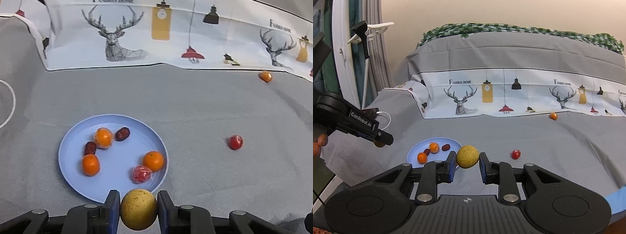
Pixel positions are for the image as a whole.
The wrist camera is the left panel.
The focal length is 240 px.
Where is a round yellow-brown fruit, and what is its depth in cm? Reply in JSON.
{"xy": [138, 210], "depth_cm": 12.4}
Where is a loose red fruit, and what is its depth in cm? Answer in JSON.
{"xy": [235, 142], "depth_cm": 49.6}
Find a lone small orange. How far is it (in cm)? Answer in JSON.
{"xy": [265, 75], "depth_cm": 69.2}
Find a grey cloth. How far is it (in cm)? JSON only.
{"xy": [211, 104], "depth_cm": 59.0}
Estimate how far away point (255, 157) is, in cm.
49.6
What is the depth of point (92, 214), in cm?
10.1
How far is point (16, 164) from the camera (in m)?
0.357
